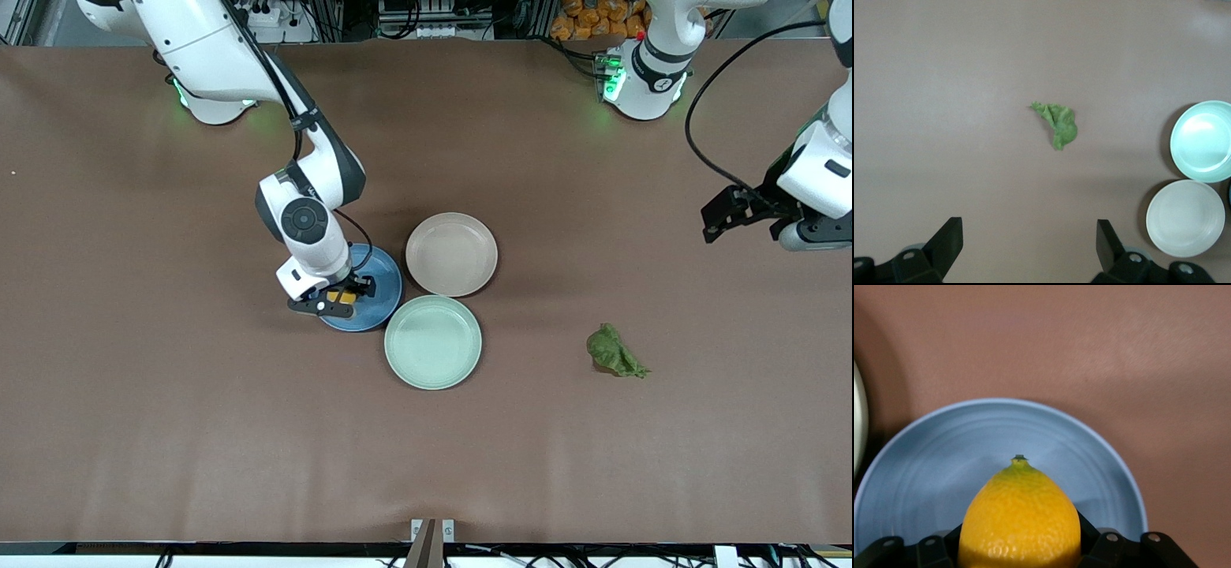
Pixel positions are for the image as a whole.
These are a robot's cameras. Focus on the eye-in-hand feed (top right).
**Question:** How far ahead of your fingertips is the lettuce at (1059, 123), counting only the way the gripper faces? No need to be exact.
**Answer:** The lettuce at (1059, 123): 375 millimeters.

**Question:** In the camera's picture, would you move the gripper up or down to point at the lettuce at (1059, 123)?
**Answer:** Go up to aim at the lettuce at (1059, 123).

